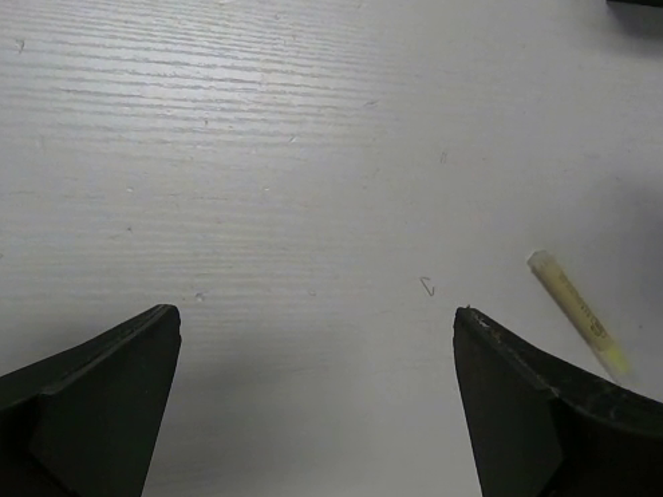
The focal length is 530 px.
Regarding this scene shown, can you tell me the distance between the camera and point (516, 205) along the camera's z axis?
0.978 ft

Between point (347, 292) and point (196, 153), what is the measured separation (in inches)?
3.92

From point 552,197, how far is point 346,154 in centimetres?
13.2

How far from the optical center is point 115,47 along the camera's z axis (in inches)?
8.63

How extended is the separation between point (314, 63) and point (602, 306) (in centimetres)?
23.2

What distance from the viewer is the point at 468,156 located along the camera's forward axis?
284 millimetres

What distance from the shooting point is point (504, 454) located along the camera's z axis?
0.340 feet

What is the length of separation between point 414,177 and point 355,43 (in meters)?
0.072

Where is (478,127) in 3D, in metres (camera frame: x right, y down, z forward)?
(0.079, -0.065, 0.284)

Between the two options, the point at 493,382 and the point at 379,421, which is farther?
the point at 379,421

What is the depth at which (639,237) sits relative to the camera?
334 millimetres

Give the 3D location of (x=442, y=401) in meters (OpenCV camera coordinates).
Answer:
(0.063, 0.086, 0.295)

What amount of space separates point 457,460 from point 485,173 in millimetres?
166

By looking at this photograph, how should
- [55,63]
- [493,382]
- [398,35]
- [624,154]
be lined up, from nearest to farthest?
[493,382]
[55,63]
[398,35]
[624,154]

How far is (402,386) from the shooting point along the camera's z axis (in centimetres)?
28.5

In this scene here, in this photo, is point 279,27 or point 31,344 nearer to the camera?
point 31,344

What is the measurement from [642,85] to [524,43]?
0.302 ft

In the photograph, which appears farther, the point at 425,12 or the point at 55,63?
the point at 425,12

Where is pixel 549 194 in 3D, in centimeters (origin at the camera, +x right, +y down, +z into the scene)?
(12.7, -3.1, 30.5)

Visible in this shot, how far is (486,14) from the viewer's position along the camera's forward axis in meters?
0.279

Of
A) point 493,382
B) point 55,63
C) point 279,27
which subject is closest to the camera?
point 493,382

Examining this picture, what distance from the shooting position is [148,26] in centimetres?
22.3

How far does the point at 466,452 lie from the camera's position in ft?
1.000
